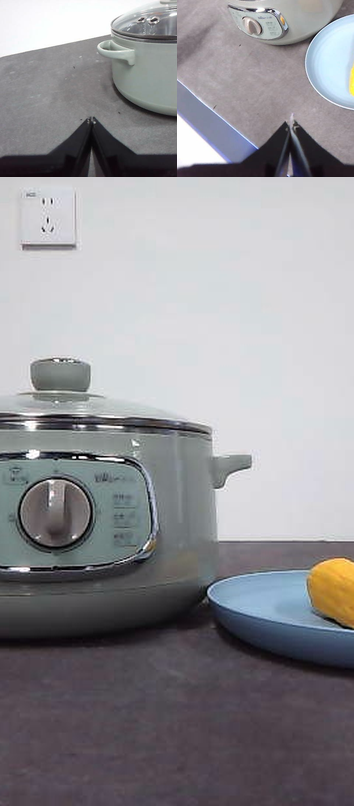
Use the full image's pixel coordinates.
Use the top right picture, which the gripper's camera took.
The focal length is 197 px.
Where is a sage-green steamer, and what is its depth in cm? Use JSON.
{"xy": [313, 9], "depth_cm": 34.6}
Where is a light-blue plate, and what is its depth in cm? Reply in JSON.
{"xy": [326, 66], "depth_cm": 37.5}
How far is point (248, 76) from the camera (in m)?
0.42
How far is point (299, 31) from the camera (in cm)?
37.2
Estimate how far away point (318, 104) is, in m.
0.35
